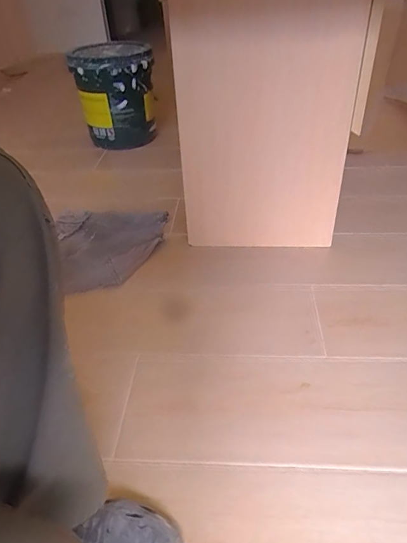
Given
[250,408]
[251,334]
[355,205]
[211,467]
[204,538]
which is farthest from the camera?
[355,205]

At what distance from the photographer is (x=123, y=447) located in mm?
622

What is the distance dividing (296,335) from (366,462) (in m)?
0.258

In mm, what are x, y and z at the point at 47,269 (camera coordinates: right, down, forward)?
(-115, -2, 305)

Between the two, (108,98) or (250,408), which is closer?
(250,408)

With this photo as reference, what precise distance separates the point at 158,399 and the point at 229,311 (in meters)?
0.262

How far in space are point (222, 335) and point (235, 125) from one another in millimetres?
500

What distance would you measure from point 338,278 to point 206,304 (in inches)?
11.81

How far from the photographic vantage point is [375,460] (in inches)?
23.48

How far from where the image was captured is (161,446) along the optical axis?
0.633m

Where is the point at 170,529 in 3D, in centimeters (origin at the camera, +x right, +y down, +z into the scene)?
(-4.0, 31.4, 50.5)

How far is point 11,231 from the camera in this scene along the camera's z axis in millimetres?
270

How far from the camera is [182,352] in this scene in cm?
79.8

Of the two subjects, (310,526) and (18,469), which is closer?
(18,469)

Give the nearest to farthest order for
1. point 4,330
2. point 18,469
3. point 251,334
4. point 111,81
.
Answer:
point 4,330
point 18,469
point 251,334
point 111,81

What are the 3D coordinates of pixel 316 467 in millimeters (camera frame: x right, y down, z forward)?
(163, 282, 594)

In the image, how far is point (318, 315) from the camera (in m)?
0.833

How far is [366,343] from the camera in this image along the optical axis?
2.524ft

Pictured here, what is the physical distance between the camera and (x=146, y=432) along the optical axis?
653 mm

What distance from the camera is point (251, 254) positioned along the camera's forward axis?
101.4cm

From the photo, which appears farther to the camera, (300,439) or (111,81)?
(111,81)

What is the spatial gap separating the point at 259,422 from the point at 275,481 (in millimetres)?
93

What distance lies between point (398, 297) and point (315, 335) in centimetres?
22.5
